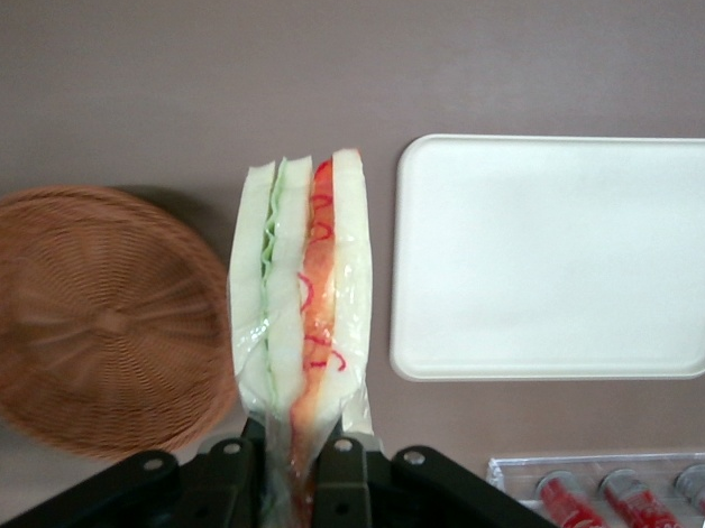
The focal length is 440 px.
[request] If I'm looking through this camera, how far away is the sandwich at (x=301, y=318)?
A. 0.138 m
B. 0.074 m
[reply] A. 0.138 m
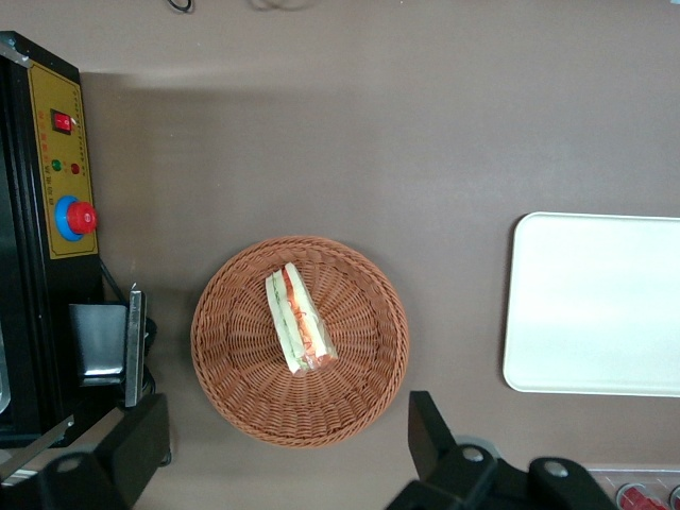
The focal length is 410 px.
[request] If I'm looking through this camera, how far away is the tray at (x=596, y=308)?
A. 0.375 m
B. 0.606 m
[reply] B. 0.606 m
